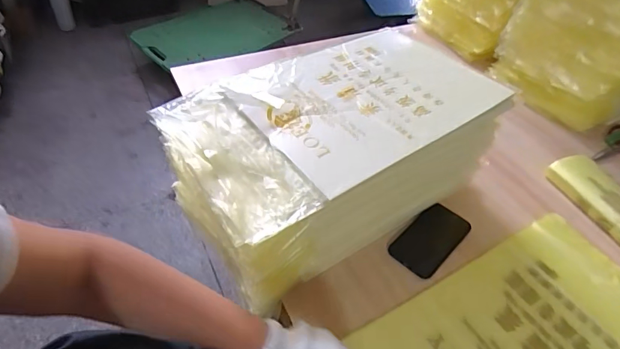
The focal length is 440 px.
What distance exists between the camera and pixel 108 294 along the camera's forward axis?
430 millimetres

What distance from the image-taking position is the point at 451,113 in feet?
2.17

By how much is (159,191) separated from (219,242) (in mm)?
1353

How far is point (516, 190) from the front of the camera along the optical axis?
0.88m

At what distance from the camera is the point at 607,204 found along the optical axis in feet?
2.76

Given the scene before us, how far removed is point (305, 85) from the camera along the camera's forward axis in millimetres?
669

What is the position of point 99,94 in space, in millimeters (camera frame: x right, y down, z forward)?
(-1233, -468, 2463)

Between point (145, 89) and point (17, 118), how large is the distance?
69.9 centimetres

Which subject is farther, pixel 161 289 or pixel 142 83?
pixel 142 83

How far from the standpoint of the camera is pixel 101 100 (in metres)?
2.41

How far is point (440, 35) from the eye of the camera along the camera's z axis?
4.306 ft

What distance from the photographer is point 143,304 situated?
442 millimetres

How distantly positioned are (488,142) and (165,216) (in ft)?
4.67

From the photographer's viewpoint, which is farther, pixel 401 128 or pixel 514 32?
pixel 514 32

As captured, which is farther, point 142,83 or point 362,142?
point 142,83

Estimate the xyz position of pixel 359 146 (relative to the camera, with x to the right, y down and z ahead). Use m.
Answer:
(0.066, -0.037, 0.588)

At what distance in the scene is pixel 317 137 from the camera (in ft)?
1.95

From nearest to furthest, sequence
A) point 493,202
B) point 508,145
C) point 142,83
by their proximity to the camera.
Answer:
point 493,202 → point 508,145 → point 142,83

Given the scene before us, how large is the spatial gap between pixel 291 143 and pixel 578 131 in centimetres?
78.3

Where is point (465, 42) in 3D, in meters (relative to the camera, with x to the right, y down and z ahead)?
(0.431, -0.368, 1.236)

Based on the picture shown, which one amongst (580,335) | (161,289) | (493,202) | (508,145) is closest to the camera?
(161,289)

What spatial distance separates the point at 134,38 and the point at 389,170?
2438 millimetres

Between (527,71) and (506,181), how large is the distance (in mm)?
384
